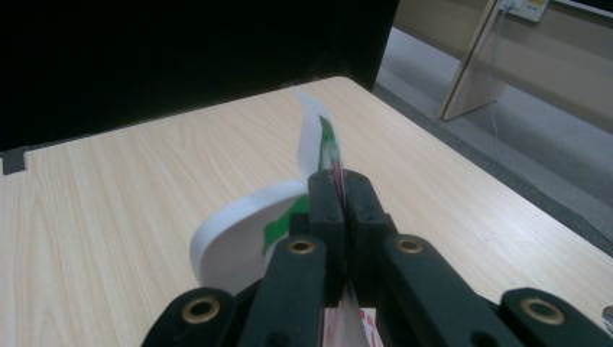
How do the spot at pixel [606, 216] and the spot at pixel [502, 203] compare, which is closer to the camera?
spot at pixel [502, 203]
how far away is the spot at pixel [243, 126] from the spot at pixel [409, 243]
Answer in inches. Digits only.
17.3
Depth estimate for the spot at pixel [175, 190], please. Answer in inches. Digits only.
14.9
